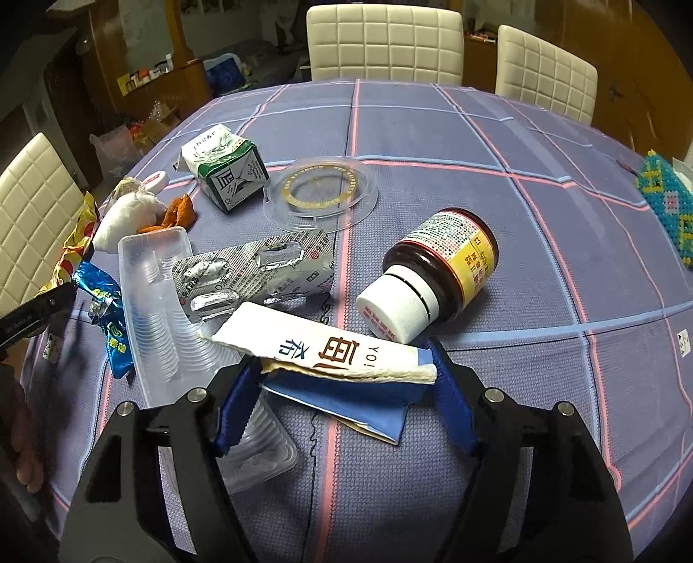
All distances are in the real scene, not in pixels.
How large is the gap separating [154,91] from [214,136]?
2383 mm

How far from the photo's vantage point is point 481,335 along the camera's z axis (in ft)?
0.41

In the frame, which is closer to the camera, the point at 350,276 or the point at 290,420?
the point at 290,420

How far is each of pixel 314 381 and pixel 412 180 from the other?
17.2 cm

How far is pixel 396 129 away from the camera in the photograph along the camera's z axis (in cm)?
26.5

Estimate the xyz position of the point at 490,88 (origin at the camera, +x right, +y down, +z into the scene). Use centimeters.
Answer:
(39.8, -52.3, 51.7)

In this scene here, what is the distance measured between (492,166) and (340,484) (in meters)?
0.28

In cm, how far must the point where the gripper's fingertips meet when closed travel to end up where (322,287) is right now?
3.5

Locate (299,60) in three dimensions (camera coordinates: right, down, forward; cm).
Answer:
(-81.0, -375.7, 344.8)

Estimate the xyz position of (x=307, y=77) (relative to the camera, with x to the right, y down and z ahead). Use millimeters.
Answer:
(-457, -2373, 2499)

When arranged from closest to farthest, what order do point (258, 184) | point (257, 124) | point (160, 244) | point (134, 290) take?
1. point (134, 290)
2. point (160, 244)
3. point (258, 184)
4. point (257, 124)

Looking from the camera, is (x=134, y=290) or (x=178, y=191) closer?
(x=134, y=290)

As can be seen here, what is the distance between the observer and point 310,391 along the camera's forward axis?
9.7cm

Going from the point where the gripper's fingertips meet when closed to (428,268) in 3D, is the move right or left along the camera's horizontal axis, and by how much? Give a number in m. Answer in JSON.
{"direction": "right", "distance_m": 0.031}

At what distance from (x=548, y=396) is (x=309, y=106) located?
0.42 meters

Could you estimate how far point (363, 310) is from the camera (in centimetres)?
11.3

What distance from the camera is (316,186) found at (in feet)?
0.66

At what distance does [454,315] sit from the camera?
109mm

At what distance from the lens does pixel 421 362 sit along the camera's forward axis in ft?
0.29

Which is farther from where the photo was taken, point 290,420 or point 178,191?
point 178,191

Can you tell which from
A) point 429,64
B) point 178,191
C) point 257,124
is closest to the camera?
point 178,191

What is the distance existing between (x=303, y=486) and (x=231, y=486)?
0.03 meters

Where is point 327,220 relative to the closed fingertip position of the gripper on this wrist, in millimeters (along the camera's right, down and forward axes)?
(-13, -75, 49)

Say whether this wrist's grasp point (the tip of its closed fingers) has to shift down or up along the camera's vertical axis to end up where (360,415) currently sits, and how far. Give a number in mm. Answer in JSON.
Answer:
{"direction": "down", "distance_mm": 18}

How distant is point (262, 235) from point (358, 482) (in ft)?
0.51

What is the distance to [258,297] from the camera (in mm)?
115

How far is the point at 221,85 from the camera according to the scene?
6.125ft
